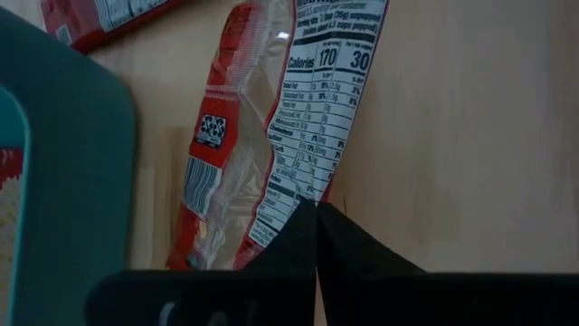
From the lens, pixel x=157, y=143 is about 8 inches away.
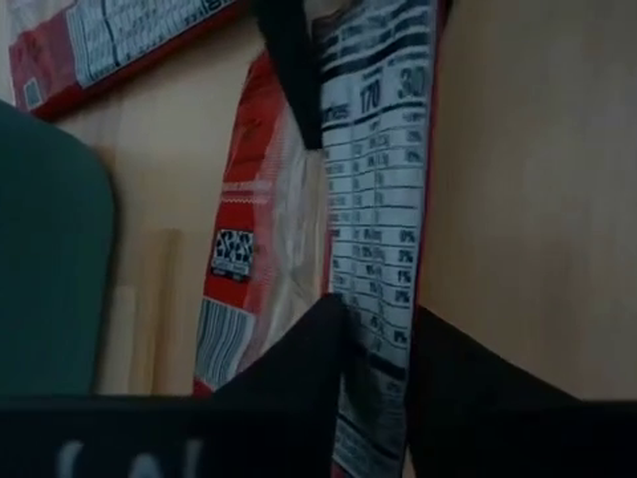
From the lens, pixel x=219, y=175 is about 7 inches away.
